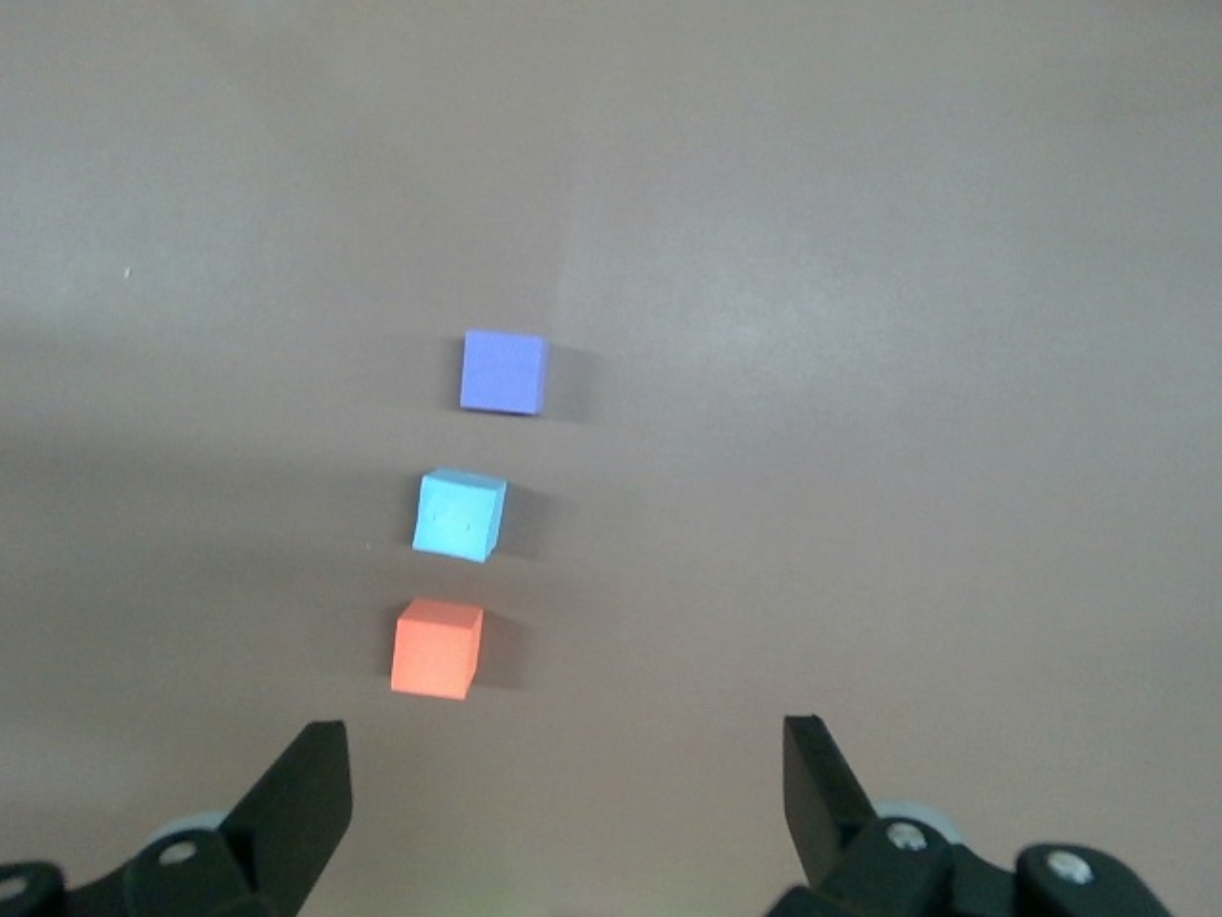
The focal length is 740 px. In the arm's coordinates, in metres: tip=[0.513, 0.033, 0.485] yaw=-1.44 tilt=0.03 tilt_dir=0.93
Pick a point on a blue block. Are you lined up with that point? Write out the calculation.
Blue block: pixel (461, 501)
Going straight down, the gripper lands at: (609, 477)
Gap right in the image ≈ -0.119 m
Gap up in the image ≈ -0.013 m
Image right, in the arm's axes = (cos(yaw), sin(yaw)) = (cos(-1.44), sin(-1.44)) = (0.130, -0.991)
Image up, in the arm's axes = (-sin(yaw), cos(yaw)) = (0.991, 0.130)
Move = gap right × image right + gap up × image up = -0.119 × (0.130, -0.991) + (-0.013) × (0.991, 0.130) = (-0.028, 0.116) m
Target = tip + move = (0.513, 0.033) + (-0.028, 0.116) = (0.485, 0.149) m
Length of the move = √((-0.028)² + 0.116²) = 0.119 m
Lined up (within 0.02 m)? 0.119 ≥ 0.02, so no
